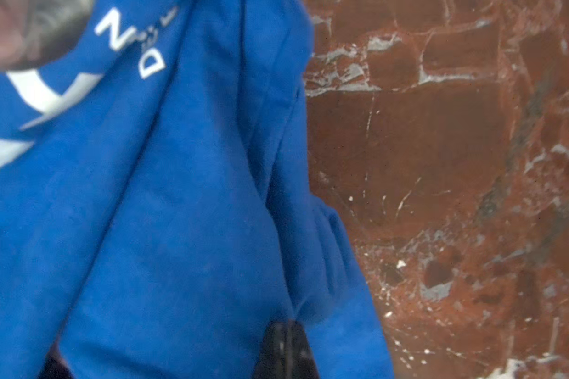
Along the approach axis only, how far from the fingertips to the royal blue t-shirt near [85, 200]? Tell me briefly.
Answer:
Around 0.5 inches forward.
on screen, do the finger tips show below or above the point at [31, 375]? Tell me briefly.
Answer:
The finger tips appear above the point at [31, 375] in the camera image.
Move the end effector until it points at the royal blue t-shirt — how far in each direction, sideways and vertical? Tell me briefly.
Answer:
2.1 inches left and 1.5 inches up, then it's aligned.
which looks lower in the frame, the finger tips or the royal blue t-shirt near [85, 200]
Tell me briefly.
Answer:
In the frame, the finger tips appear lower than the royal blue t-shirt near [85, 200].
